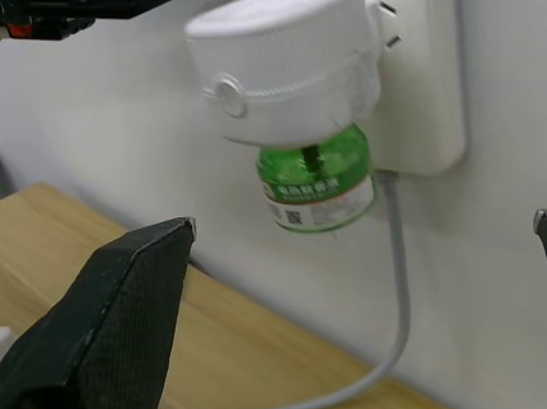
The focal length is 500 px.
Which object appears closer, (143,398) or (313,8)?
(143,398)

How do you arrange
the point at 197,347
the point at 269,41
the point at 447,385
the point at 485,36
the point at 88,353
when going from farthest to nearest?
1. the point at 197,347
2. the point at 447,385
3. the point at 485,36
4. the point at 269,41
5. the point at 88,353

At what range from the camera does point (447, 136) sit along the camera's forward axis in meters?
0.204

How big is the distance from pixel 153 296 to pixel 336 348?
33.8cm

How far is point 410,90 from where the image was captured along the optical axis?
198mm

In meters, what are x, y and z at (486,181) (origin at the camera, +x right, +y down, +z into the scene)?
(0.098, -0.011, 0.220)

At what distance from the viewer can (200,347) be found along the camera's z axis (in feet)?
1.422

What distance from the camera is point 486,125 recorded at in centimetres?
20.7

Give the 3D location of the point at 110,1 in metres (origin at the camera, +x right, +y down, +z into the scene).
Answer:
(-0.070, -0.088, 0.217)

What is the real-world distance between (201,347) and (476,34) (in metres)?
0.339

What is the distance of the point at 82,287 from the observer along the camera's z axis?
0.246ft

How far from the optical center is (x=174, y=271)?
94mm

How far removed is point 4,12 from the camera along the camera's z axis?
0.752 feet

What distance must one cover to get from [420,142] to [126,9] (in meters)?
0.140

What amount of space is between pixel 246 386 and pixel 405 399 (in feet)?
0.394

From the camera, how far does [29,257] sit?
61.3cm

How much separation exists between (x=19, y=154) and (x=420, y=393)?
73.1cm

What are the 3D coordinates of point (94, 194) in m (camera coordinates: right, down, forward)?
(-0.230, -0.013, 0.668)

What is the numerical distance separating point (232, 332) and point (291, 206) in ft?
0.928

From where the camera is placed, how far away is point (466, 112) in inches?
8.28

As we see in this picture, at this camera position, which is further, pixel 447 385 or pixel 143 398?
pixel 447 385

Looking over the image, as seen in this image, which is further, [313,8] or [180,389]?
[180,389]

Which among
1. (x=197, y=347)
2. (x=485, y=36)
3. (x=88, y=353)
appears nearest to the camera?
(x=88, y=353)
